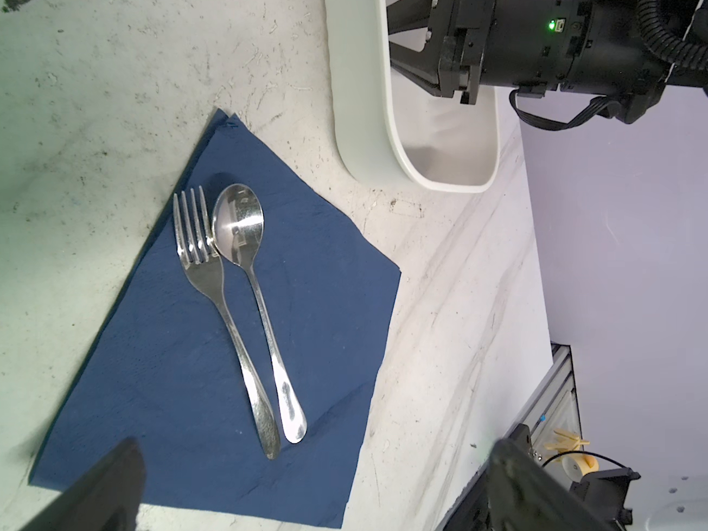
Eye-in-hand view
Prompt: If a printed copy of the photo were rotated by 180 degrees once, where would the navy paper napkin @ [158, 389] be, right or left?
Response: right

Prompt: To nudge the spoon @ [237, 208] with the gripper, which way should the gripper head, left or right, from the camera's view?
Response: left

